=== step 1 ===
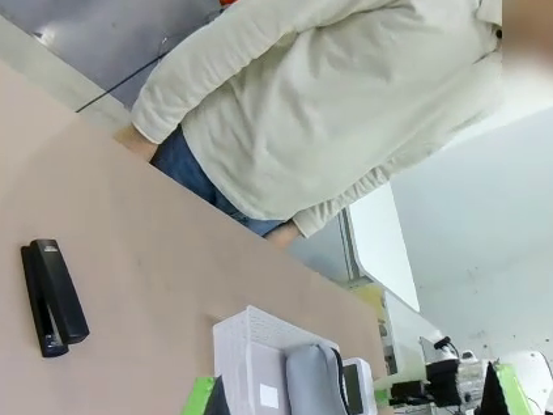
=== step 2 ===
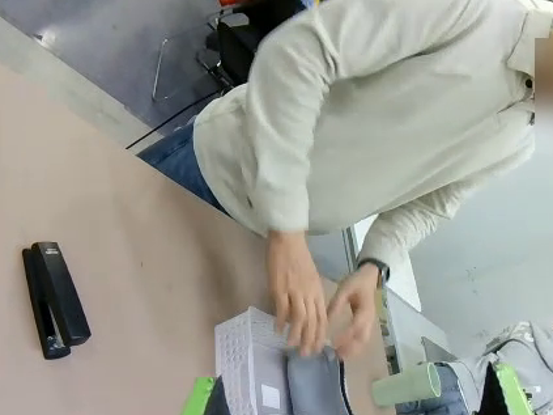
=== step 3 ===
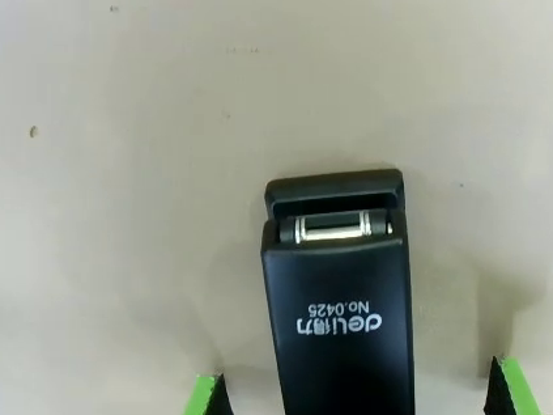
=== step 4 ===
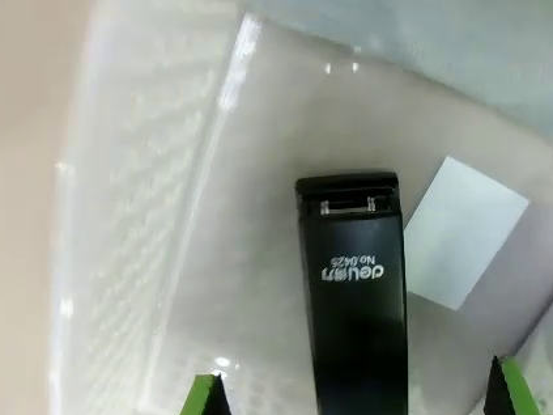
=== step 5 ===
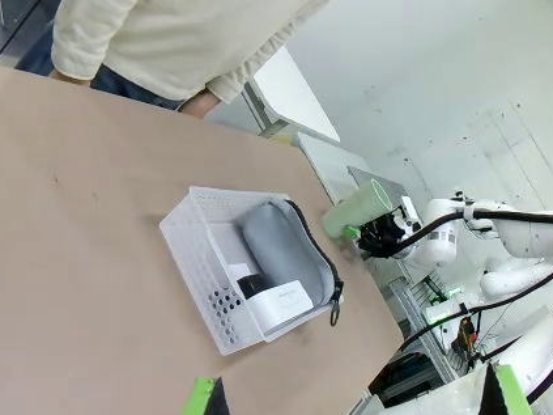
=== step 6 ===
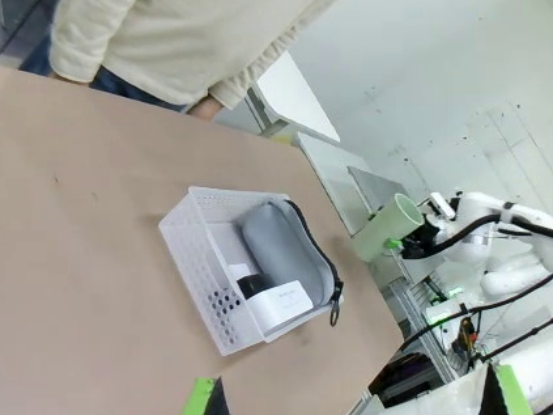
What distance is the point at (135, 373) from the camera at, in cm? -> 44.5 cm
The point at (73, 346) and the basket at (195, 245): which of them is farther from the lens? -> the basket at (195, 245)
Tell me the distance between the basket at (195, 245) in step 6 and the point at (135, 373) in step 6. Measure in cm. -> 19.8 cm
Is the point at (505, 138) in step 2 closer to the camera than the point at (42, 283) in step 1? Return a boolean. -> false
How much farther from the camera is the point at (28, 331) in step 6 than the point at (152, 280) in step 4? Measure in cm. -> 19.7 cm
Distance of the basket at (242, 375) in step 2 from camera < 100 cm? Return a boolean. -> true
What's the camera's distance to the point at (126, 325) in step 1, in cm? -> 55.5 cm
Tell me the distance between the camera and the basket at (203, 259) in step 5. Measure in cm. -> 59.4 cm
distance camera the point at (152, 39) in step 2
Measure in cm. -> 208.3 cm
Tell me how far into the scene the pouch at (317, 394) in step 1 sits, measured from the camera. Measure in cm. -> 75.0 cm
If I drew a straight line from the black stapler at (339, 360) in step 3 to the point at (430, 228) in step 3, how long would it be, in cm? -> 4.5 cm
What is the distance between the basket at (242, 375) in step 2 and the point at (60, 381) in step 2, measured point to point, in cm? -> 27.3 cm
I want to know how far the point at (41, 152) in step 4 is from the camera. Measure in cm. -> 18.0 cm
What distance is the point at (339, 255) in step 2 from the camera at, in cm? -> 164.5 cm
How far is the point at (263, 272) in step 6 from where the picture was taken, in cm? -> 76.0 cm
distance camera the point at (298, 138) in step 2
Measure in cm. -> 62.0 cm
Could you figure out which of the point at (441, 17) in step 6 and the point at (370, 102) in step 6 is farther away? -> the point at (370, 102) in step 6
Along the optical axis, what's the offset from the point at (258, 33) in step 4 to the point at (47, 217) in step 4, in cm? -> 3.5 cm
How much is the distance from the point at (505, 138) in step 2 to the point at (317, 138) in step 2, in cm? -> 32.8 cm
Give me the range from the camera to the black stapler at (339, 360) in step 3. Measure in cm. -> 10.1 cm
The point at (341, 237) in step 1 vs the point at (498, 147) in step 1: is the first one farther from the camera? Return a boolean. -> false
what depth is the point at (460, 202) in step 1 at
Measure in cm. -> 304.5 cm
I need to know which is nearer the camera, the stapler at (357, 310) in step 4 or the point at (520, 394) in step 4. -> the point at (520, 394) in step 4
